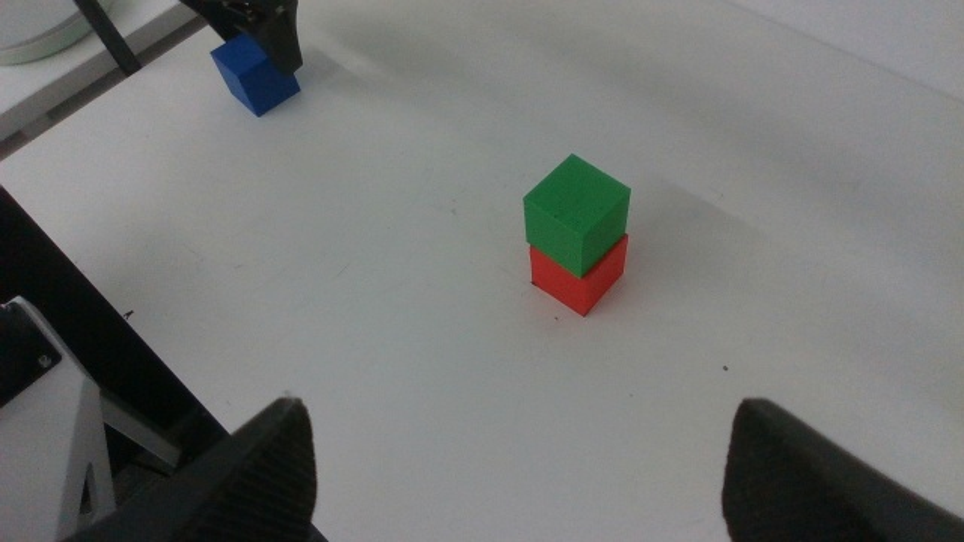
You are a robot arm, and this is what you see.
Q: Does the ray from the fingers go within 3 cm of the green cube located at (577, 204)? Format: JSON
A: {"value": false}
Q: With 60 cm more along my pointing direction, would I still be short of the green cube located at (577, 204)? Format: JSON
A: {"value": false}
